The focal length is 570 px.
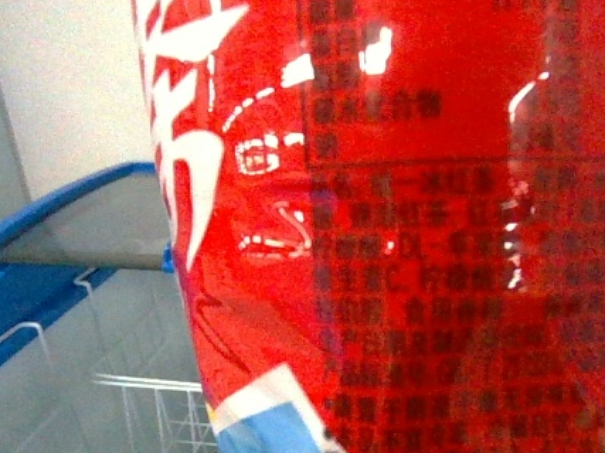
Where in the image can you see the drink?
(461, 245)

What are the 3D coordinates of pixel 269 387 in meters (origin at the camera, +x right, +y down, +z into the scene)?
(-0.004, 0.018, 0.062)

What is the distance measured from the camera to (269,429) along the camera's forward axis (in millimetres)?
61

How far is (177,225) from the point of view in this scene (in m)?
0.07

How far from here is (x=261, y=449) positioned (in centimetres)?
6.2

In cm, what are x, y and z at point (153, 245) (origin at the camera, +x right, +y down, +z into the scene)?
(-16.5, 2.2, 64.6)

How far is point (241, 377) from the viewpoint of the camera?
6.4cm

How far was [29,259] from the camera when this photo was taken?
2.129 feet

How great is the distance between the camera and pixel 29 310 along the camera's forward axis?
0.68m

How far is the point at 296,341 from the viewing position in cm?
6.1

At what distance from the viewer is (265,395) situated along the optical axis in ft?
0.20
